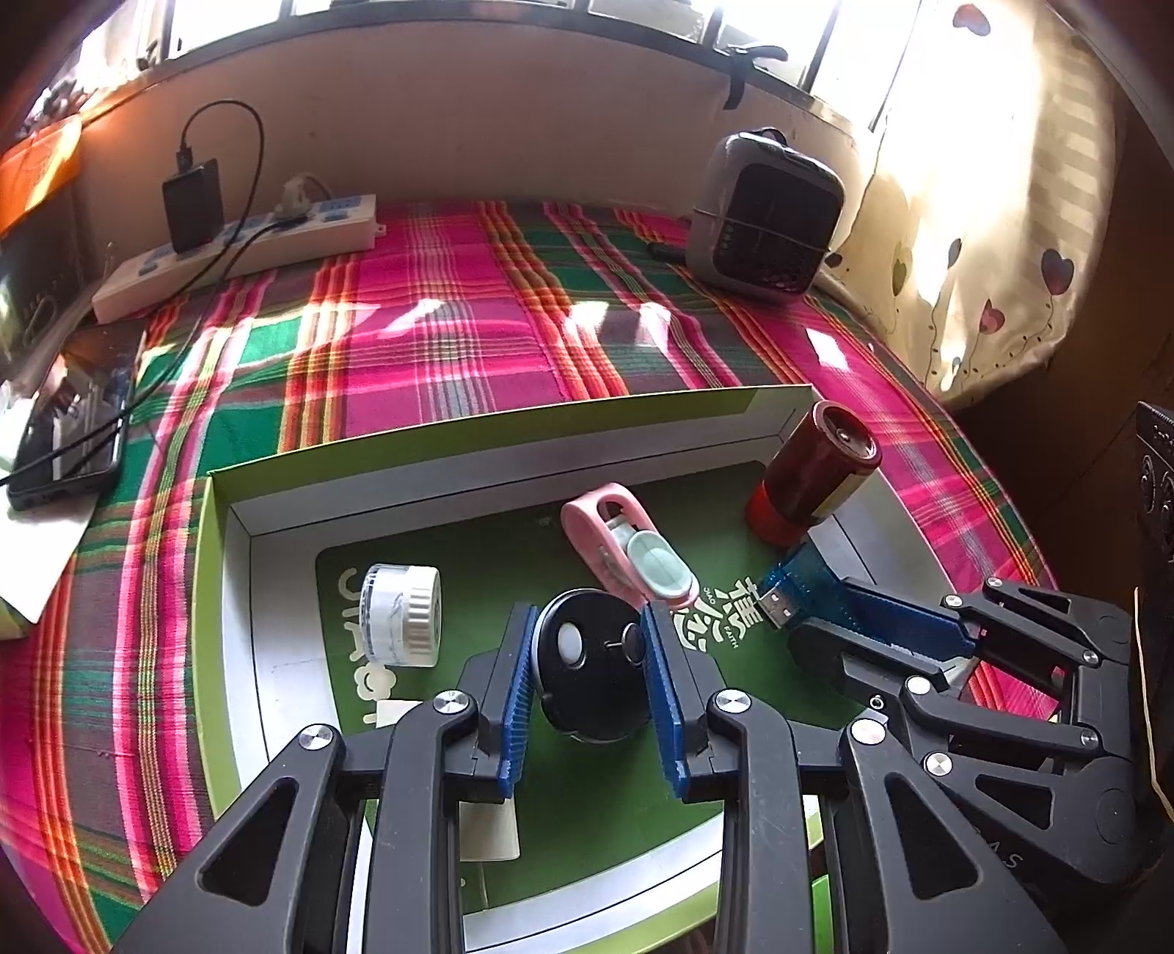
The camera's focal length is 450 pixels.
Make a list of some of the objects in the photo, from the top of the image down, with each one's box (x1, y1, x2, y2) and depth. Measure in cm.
1. grey portable heater: [685, 129, 845, 302]; 27.1 cm
2. dark red bottle: [745, 400, 883, 550]; 13.1 cm
3. pink correction tape: [561, 483, 699, 610]; 13.8 cm

